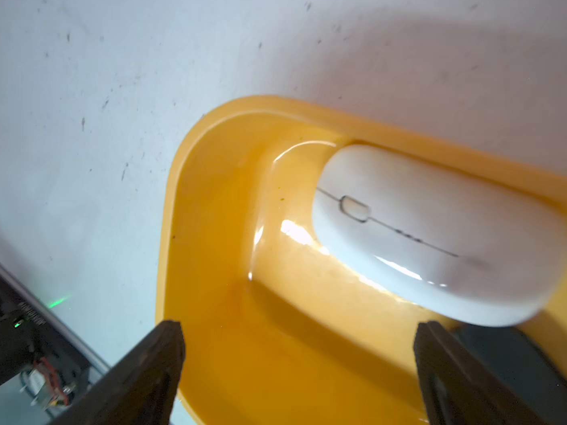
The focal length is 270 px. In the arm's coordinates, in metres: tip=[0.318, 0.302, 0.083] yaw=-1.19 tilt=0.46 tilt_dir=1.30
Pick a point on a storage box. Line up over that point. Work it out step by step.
Storage box: at (214, 176)
Spot straight below the gripper: (355, 250)
Offset right in the picture ≈ -0.065 m
Offset up in the picture ≈ 0.044 m
Picture right, in the arm's axes = (cos(yaw), sin(yaw)) = (cos(-1.19), sin(-1.19)) = (0.372, -0.928)
Picture up, in the arm's axes = (-sin(yaw), cos(yaw)) = (0.928, 0.372)
Move = offset right · picture right + offset up · picture up = -0.065 · (0.372, -0.928) + 0.044 · (0.928, 0.372) = (0.017, 0.077) m
New position = tip + move = (0.318, 0.302) + (0.017, 0.077) = (0.335, 0.379) m
Length of the move = √(0.017² + 0.077²) = 0.079 m
Lined up before moving (within 0.02 m)? 0.079 ≥ 0.02, so no
